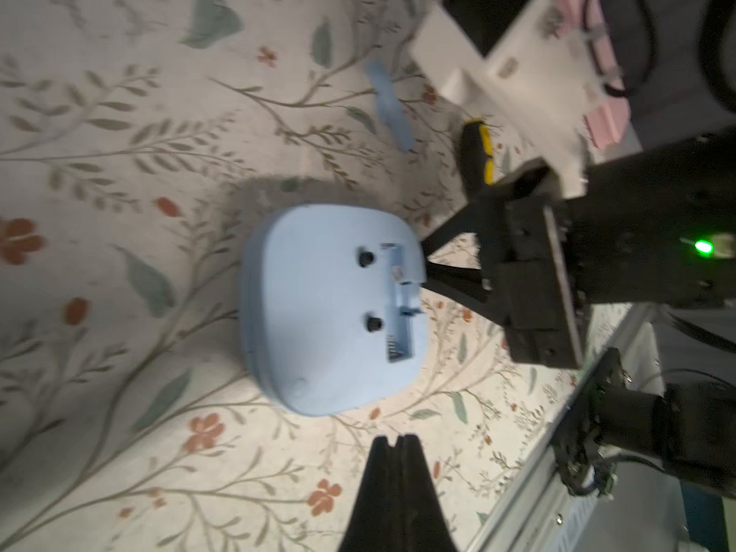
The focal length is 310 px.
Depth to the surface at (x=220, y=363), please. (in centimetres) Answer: 14.6 centimetres
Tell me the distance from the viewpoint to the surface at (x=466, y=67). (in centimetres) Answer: 11.7 centimetres
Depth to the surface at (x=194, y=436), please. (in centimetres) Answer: 13.9 centimetres
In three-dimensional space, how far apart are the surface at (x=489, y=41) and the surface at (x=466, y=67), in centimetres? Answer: 1.0 centimetres
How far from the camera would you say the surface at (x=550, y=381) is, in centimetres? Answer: 30.7 centimetres
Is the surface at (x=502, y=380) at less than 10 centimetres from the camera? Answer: No
